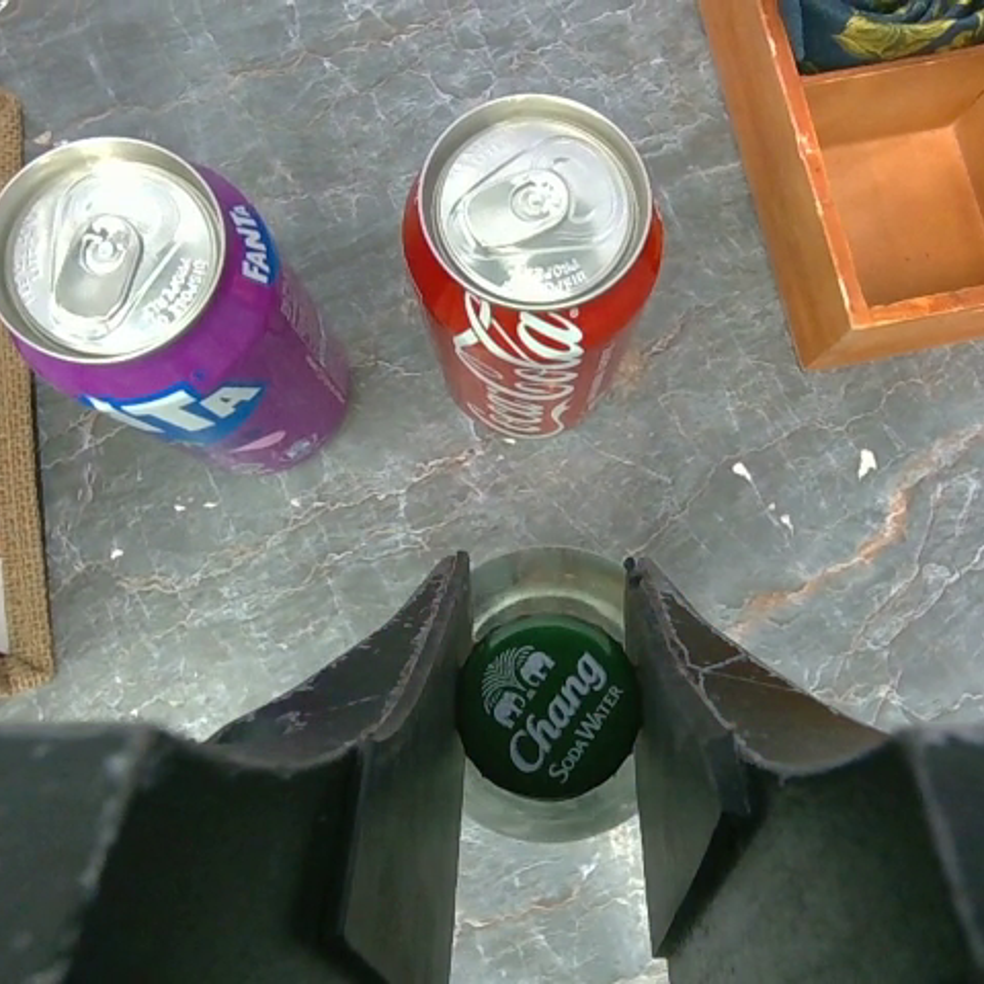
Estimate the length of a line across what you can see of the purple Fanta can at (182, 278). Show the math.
True span ≈ 6.2 cm
Edges: (118, 417), (227, 183)
Span in pixels = sqrt((227 - 118)^2 + (417 - 183)^2) = 258 px
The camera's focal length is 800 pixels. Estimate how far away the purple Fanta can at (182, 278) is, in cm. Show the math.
Distance = focal length * true span / span in pixels = 800 * 6.2 / 258 = 19.2 cm
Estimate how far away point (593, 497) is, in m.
0.290
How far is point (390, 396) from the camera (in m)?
0.292
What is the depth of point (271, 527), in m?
0.283
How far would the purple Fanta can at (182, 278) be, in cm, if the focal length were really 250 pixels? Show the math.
Distance = focal length * true span / span in pixels = 250 * 6.2 / 258 = 6.0 cm
